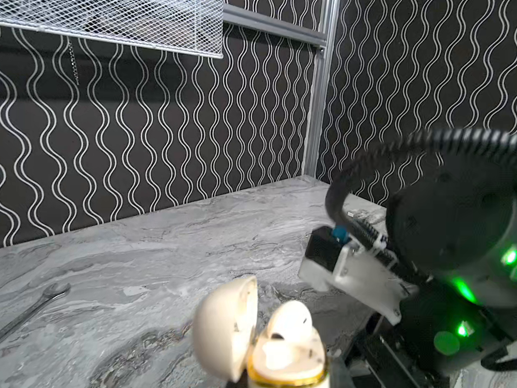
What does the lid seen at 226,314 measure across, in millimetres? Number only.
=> 18
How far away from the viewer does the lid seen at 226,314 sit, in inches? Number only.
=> 3.1
